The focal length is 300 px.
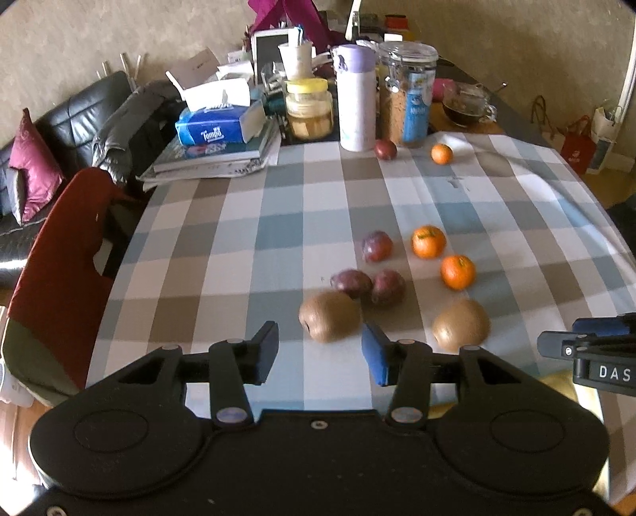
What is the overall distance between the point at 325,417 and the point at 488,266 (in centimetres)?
35.0

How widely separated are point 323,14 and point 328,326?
1.485 m

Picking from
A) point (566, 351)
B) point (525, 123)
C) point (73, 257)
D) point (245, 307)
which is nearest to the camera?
point (566, 351)

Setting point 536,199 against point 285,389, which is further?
point 536,199

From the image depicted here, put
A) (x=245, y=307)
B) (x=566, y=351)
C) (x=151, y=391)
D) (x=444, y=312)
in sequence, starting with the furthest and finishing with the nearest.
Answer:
1. (x=245, y=307)
2. (x=444, y=312)
3. (x=566, y=351)
4. (x=151, y=391)

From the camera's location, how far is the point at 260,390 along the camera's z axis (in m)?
0.269

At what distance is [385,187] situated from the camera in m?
0.438

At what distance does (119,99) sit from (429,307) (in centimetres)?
175.6

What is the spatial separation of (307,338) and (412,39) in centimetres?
150.2

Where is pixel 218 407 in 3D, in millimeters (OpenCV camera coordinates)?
(-24, 36, 61)

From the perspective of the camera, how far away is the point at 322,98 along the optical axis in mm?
484

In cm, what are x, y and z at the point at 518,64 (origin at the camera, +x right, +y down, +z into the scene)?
(119.1, -116.8, 119.4)

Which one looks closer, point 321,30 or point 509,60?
point 321,30

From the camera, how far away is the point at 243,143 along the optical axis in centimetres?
52.6

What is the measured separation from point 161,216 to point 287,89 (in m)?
0.319

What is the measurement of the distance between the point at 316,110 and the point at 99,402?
53.9 cm

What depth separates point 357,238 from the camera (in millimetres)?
380

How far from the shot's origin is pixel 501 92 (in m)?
1.359

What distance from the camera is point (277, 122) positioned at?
60.7cm

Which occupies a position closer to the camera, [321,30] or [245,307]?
[245,307]

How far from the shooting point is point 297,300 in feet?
1.087

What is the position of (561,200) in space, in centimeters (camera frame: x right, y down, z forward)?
(43.1, -10.3, 39.2)

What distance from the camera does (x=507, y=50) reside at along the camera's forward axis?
113.8 cm
